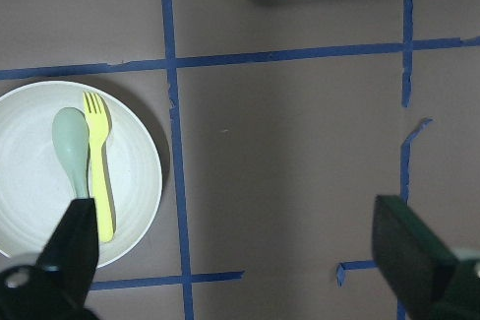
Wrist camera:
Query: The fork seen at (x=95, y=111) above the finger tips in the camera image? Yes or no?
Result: Yes.
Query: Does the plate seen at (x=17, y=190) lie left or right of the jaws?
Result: Left, as far as I can tell.
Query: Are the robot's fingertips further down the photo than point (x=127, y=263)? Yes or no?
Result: No.
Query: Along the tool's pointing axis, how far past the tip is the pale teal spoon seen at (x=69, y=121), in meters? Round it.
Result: 0.29 m forward.
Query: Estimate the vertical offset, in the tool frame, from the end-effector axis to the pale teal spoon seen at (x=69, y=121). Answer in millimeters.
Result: You'd move 47 mm down.
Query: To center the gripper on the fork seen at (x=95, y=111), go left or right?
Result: Pretty sure it's left.
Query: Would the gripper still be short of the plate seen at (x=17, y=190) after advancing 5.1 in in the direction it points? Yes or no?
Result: yes
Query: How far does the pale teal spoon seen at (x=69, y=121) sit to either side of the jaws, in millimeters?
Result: Probably 149 mm left.
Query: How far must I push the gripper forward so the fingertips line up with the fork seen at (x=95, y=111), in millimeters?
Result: 292 mm ahead.
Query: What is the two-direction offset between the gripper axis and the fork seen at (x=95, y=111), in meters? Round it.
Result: The alignment correction needed for the fork seen at (x=95, y=111) in the gripper's own frame is 0.12 m left and 0.04 m down.
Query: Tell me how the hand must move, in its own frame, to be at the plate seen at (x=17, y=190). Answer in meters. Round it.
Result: It's 0.21 m left, 0.12 m down and 0.30 m forward in the gripper's frame.
